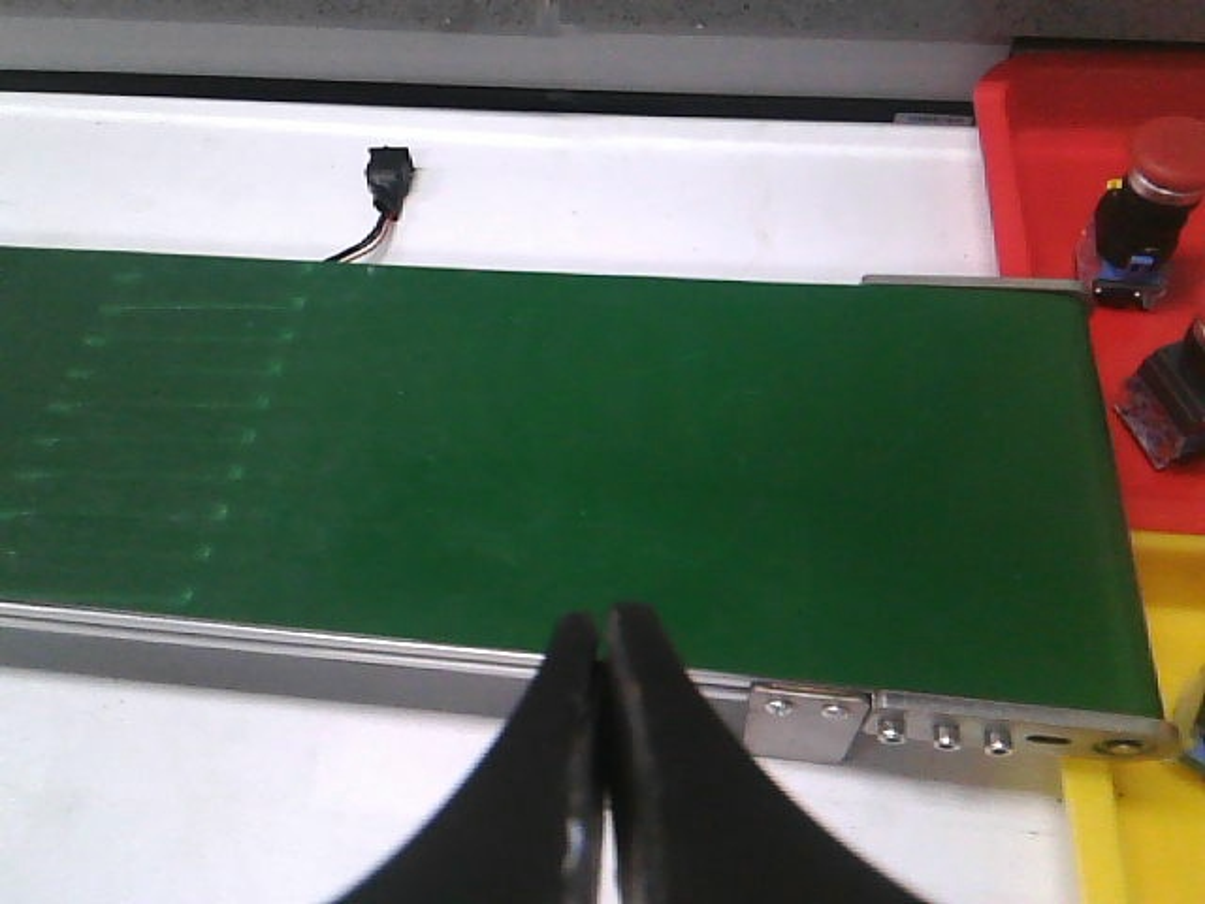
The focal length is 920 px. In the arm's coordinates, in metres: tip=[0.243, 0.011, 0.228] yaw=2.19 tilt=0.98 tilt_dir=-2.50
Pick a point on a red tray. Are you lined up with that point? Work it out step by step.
Red tray: pixel (1057, 113)
Going straight down, the gripper lands at: (641, 898)
Gap right in the picture ~ 0.215 m
Gap up in the picture ~ 0.350 m
Picture right, in the arm's axes = (cos(yaw), sin(yaw)) = (cos(2.19), sin(2.19)) = (-0.580, 0.814)
Picture up, in the arm's axes = (-sin(yaw), cos(yaw)) = (-0.814, -0.580)
Move = gap right * picture right + gap up * picture up = 0.215 * (-0.580, 0.814) + 0.350 * (-0.814, -0.580) = (-0.410, -0.028) m
Target = tip + move = (0.243, 0.011) + (-0.410, -0.028) = (-0.167, -0.017) m
Distance to move = sqrt((-0.410)**2 + (-0.028)**2) = 0.411 m
Lined up (within 0.02 m)? 0.411 >= 0.02, so no
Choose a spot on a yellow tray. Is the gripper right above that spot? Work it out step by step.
Yellow tray: pixel (1136, 810)
Going straight down, the gripper lands at: (641, 898)
Gap right in the picture ~ 0.158 m
Gap up in the picture ~ 0.032 m
Picture right, in the arm's axes = (cos(yaw), sin(yaw)) = (cos(2.19), sin(2.19)) = (-0.580, 0.814)
Picture up, in the arm's axes = (-sin(yaw), cos(yaw)) = (-0.814, -0.580)
Move = gap right * picture right + gap up * picture up = 0.158 * (-0.580, 0.814) + 0.032 * (-0.814, -0.580) = (-0.118, 0.110) m
Target = tip + move = (0.243, 0.011) + (-0.118, 0.110) = (0.125, 0.121) m
Distance to move = sqrt((-0.118)**2 + 0.110**2) = 0.161 m
Lined up (within 0.02 m)? 0.161 >= 0.02, so no
